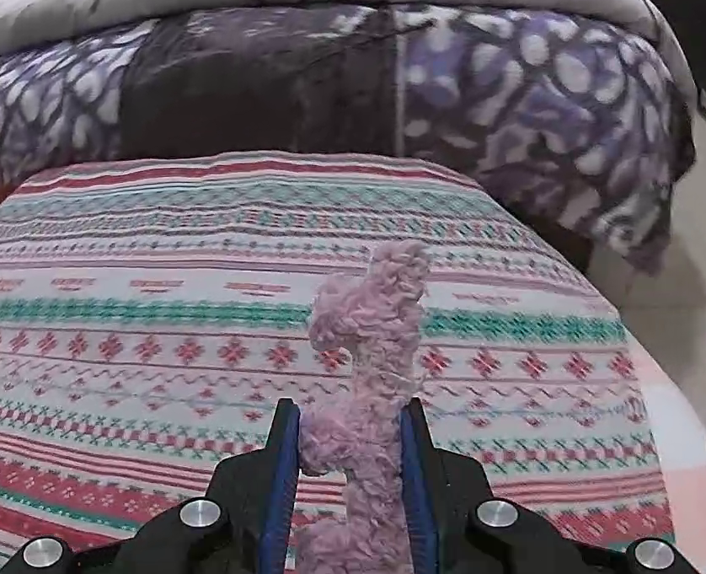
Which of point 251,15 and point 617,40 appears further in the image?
point 251,15

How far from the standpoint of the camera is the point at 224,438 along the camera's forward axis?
0.870 feet

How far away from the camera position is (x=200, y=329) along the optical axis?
307 millimetres

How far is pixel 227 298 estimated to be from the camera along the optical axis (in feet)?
1.051

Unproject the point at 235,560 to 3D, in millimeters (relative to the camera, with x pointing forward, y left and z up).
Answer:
(68, 17, -41)

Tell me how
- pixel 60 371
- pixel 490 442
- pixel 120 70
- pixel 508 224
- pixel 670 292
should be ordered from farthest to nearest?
1. pixel 670 292
2. pixel 120 70
3. pixel 508 224
4. pixel 60 371
5. pixel 490 442

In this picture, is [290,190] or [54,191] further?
[54,191]

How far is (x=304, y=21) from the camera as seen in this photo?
437 mm

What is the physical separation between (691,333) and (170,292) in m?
0.641

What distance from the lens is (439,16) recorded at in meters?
0.425

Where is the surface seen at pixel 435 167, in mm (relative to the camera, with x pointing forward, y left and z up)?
(433, -71, 102)

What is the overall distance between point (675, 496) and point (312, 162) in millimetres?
362

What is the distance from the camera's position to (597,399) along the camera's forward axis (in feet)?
0.868

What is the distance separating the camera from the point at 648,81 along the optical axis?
398mm

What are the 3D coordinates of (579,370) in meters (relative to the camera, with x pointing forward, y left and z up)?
(0.279, -0.131, -0.048)

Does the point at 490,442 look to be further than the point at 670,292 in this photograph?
No

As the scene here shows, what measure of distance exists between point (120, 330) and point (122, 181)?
185mm

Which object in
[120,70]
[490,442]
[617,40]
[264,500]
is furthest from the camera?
[120,70]

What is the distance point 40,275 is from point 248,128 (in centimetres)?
22.1

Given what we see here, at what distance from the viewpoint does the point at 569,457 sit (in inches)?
9.53

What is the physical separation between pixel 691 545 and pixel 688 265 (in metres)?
0.613

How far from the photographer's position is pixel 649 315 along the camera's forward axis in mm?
622

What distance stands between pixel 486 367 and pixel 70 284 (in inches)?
11.46
